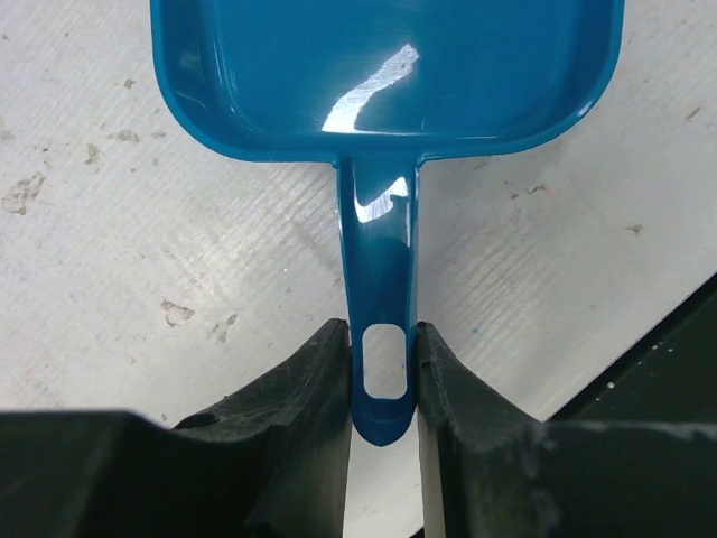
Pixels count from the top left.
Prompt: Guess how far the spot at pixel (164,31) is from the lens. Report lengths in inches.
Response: 4.9

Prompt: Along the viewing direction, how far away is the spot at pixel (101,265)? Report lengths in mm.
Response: 216

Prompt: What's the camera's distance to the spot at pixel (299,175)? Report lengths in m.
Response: 0.201

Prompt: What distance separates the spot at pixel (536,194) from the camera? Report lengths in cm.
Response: 19.2

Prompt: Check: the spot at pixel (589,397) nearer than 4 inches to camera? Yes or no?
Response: No

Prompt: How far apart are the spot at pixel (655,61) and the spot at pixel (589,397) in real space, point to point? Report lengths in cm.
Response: 14.0

